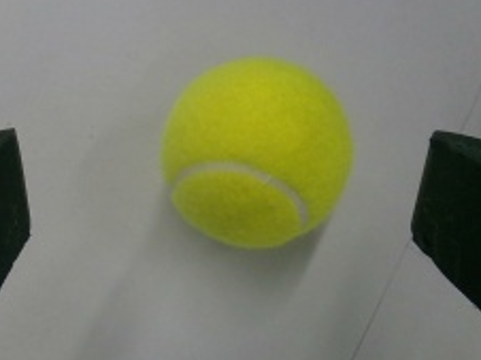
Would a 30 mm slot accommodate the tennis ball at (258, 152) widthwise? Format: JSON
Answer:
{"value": false}
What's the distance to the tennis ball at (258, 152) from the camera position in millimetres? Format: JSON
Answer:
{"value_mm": 134}
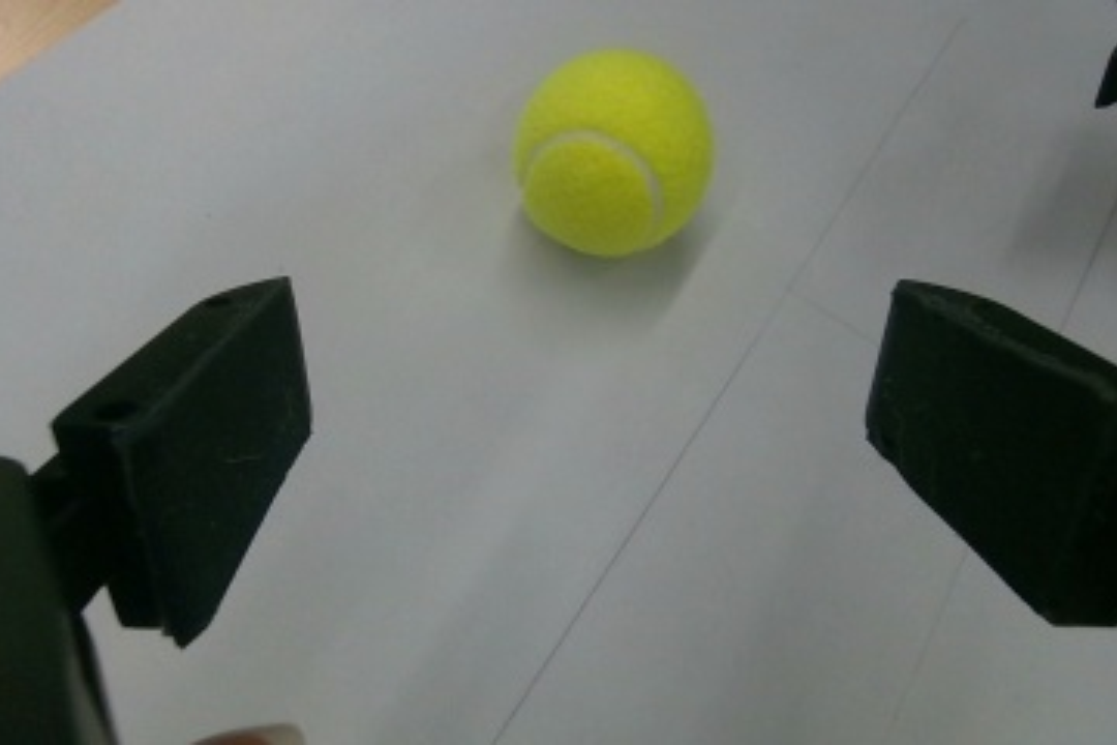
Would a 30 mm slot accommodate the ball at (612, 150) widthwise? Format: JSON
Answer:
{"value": false}
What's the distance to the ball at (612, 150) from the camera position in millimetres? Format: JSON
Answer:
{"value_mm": 197}
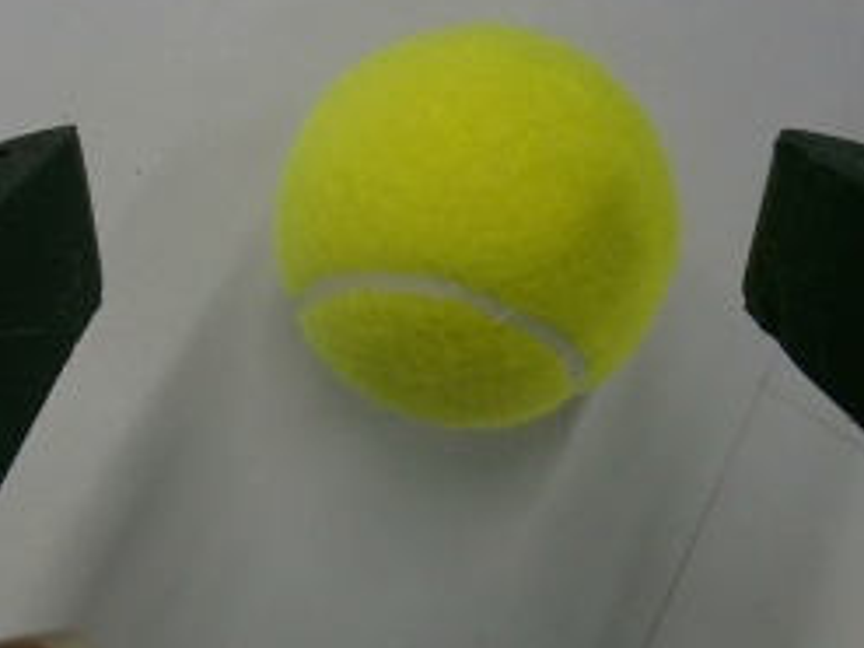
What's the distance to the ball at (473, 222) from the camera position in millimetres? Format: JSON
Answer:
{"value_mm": 98}
